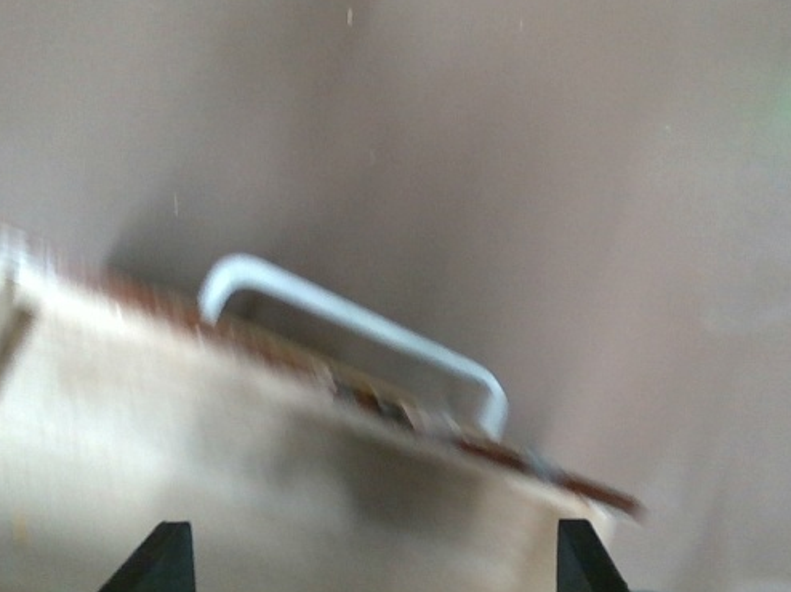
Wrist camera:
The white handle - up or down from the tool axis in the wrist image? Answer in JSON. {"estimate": "up"}
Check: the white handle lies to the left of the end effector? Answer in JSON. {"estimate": true}
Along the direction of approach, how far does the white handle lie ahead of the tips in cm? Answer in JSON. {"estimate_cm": 27.1}
